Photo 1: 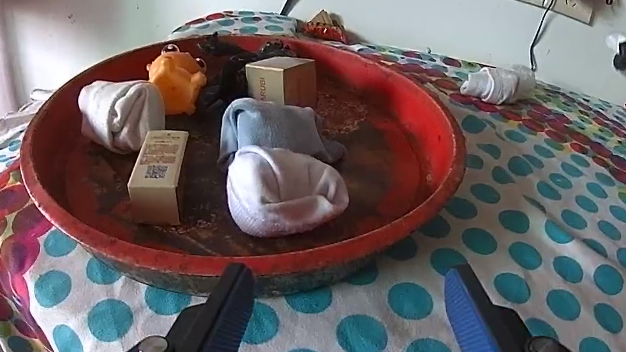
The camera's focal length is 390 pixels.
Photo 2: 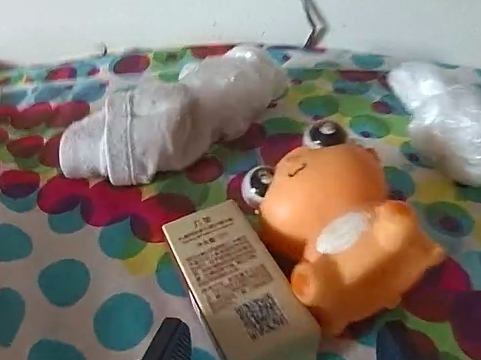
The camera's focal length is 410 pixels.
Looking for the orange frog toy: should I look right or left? Right
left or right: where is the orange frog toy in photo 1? Left
